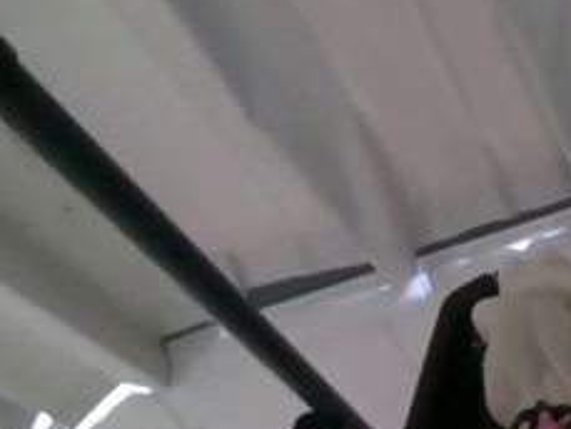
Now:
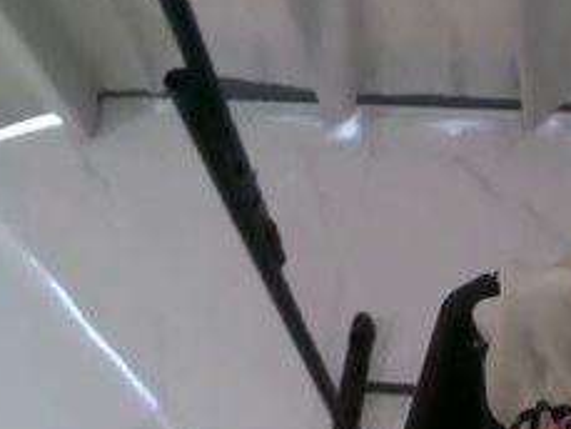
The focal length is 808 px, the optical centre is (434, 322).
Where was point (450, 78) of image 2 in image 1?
[501, 199]
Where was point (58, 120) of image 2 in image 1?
[133, 387]
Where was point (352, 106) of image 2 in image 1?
[413, 262]
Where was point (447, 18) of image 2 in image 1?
[479, 146]
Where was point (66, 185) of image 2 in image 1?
out of view
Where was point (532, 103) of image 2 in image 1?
out of view
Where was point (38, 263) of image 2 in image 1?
out of view
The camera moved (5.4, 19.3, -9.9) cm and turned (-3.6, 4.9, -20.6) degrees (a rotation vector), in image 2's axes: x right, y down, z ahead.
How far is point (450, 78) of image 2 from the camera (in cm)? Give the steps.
Match in image 1: (501, 199)
Lens distortion: small
Without the rotation = (501, 199) rotated by (3.6, -4.9, 20.6) degrees = (482, 168)
Shift in y = 168 − 78 = 90 px
Pixels from centre = 168 − 322 = -154 px
Depth = (focal length × move down − pixels from centre × move ahead) / shift = (808 × 19.3 − (-154) × (-9.9)) / 90 = (15594.4 − 1524.6) / 90 = 14069.8 / 90 = 156.3 cm
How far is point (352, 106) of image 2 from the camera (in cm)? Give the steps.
Match in image 1: (413, 262)
Lens distortion: small
Without the rotation = (413, 262) rotated by (3.6, -4.9, 20.6) degrees = (377, 195)
Shift in y = 195 − 106 = 89 px
Pixels from centre = 195 − 322 = -127 px
Depth = (focal length × move down − pixels from centre × move ahead) / shift = (808 × 19.3 − (-127) × (-9.9)) / 89 = (15594.4 − 1257.3) / 89 = 14337.1 / 89 = 161.1 cm
